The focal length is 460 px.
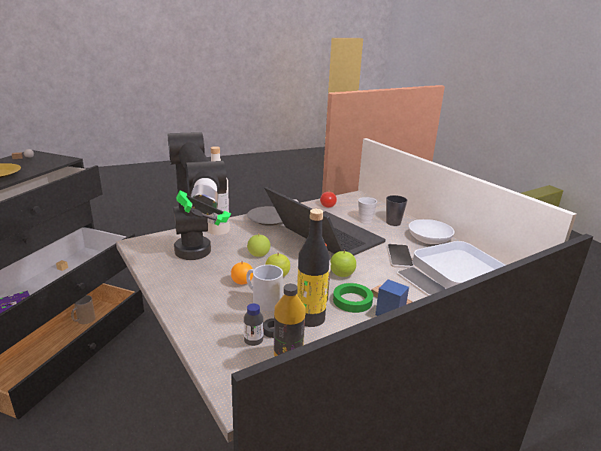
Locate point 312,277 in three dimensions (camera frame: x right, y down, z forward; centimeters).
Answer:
(2.8, 12.4, 109.2)

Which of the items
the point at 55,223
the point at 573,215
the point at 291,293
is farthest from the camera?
the point at 55,223

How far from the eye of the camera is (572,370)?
2.071 m

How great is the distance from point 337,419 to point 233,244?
762 millimetres

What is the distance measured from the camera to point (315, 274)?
1.088 m

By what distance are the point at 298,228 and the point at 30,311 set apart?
40.12 inches

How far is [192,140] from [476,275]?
0.940 meters

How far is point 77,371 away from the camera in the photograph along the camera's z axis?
1.951 meters

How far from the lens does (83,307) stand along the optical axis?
85.78 inches

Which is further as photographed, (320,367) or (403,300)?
(403,300)

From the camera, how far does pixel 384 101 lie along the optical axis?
2.374 metres

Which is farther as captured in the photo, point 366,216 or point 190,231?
point 366,216

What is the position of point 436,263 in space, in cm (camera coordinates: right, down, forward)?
(43.5, 12.2, 146.8)

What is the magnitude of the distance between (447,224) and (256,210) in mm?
712

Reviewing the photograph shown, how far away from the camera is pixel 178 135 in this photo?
4.215 ft

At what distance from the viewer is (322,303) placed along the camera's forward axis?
1.135 meters

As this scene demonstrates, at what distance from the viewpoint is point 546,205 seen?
1337 mm
